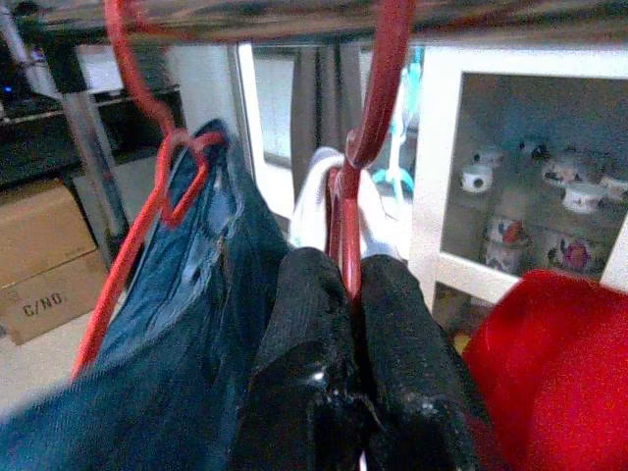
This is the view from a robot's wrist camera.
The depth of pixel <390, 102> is 7 cm.
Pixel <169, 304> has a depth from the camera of 28 cm.
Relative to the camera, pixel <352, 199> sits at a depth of 9 cm.
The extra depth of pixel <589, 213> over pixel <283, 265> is 50 cm.
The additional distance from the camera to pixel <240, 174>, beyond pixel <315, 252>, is 16 cm.
